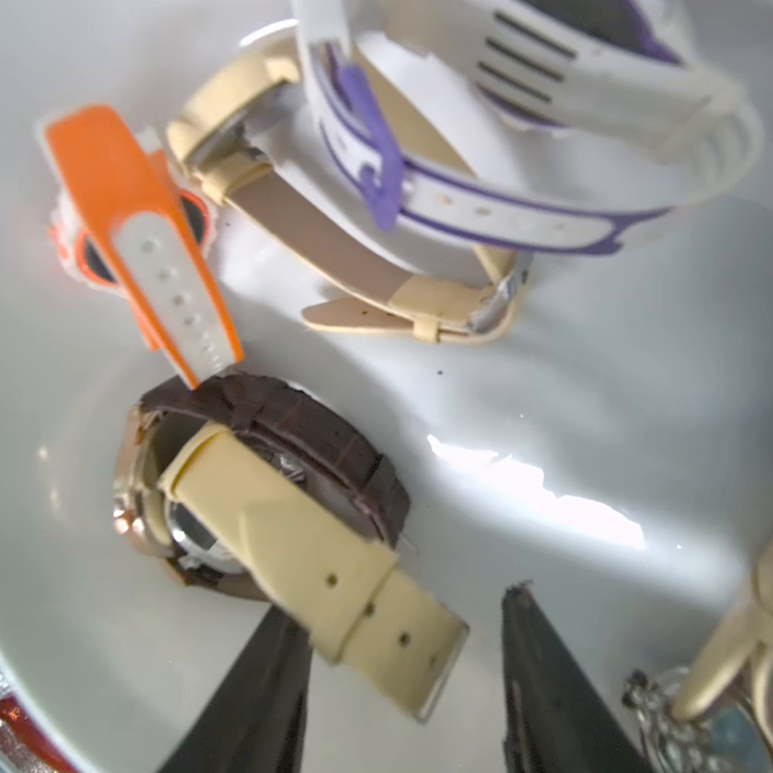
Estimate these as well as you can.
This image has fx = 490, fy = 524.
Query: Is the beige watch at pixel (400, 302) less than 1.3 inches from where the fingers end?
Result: no
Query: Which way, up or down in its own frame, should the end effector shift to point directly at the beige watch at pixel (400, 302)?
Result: up
